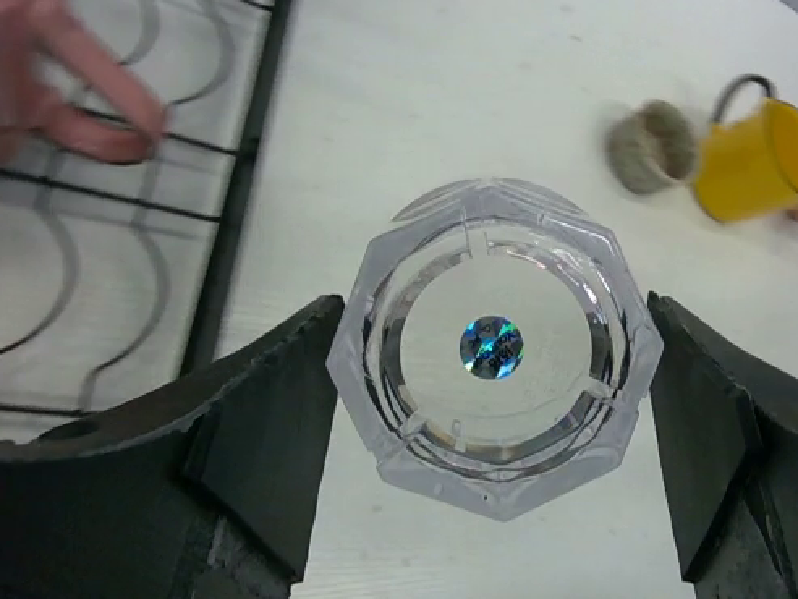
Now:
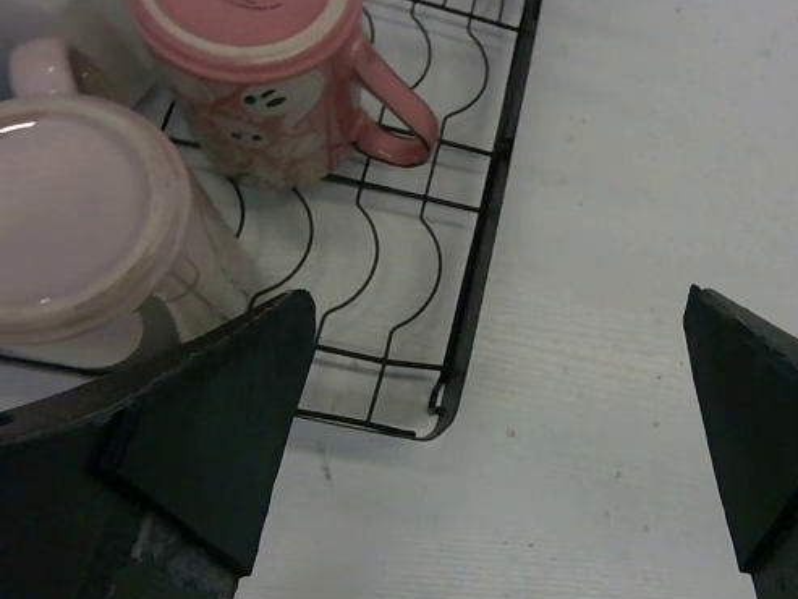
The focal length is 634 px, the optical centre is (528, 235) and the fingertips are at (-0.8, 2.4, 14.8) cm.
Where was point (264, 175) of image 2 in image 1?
out of view
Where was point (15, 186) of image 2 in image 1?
out of view
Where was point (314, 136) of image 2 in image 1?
out of view
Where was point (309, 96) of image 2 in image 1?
out of view
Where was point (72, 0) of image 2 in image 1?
out of view
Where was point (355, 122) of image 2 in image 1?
[39, 102]
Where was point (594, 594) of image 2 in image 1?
out of view
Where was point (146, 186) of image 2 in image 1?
out of view
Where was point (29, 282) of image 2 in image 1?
out of view
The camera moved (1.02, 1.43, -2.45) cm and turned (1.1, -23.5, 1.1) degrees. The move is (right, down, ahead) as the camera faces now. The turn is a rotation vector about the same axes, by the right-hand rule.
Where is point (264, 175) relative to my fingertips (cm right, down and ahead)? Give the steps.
Same point in image 1: out of view, so can't triangulate
Depth ≈ 30.8 cm
Right of the camera = (x − centre x) × depth / focal length = (264 − 528) × 30.8 / 634 = -12.8 cm
Down from the camera = (y − centre y) × depth / focal length = (175 − 235) × 30.8 / 634 = -2.9 cm
From the fingertips = (right, down, depth) − fingertips = (-12.8, -2.9, 30.8) − (-0.8, 2.4, 14.8) = (-12.0, -5.3, 16.0) cm
Would closing now pinch that exact spot? no
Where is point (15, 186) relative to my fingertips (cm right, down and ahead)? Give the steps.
Same point in image 1: out of view, so can't triangulate
Depth ≈ 18.5 cm
Right of the camera ≈ -15.2 cm
Down from the camera ≈ -1.4 cm
From the fingertips = (right, down, depth) − fingertips = (-15.2, -1.4, 18.5) − (-0.8, 2.4, 14.8) = (-14.4, -3.8, 3.7) cm
Would closing now pinch that exact spot? no
